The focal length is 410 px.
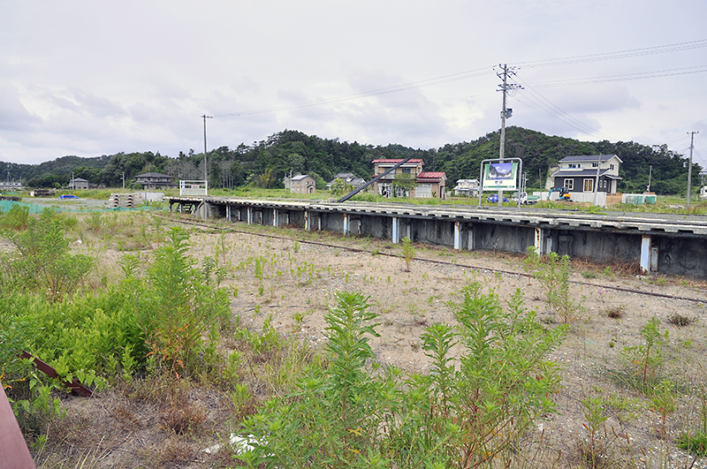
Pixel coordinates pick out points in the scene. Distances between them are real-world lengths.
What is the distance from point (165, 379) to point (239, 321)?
2557 mm

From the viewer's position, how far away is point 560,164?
54.8 metres

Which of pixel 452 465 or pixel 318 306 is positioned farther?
pixel 318 306

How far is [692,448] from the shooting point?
3355 millimetres

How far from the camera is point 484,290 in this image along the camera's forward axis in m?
8.68

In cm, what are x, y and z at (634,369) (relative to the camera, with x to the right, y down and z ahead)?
(334, 161, 487)

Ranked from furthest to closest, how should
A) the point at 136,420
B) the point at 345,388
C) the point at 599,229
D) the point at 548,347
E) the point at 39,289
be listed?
the point at 599,229, the point at 39,289, the point at 136,420, the point at 548,347, the point at 345,388

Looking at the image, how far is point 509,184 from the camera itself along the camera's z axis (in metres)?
18.3

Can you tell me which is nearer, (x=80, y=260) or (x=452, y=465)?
(x=452, y=465)

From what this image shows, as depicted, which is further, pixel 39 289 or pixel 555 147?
pixel 555 147

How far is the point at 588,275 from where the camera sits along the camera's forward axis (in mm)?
10062

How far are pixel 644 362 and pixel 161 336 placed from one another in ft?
17.7

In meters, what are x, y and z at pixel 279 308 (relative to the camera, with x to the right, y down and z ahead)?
(-1.34, 1.34, 7.41)

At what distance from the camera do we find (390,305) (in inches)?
301

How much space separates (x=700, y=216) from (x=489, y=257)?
41.8 feet

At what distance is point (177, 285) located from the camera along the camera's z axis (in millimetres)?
3762

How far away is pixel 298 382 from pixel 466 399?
0.98m

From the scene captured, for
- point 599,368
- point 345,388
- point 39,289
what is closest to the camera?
point 345,388

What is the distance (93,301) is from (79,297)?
110 cm

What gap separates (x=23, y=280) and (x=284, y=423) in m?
6.44

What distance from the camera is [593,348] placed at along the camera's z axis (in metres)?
5.66

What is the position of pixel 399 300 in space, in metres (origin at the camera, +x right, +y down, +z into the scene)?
(0.89, 1.30, 8.01)

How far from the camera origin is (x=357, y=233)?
17.8m
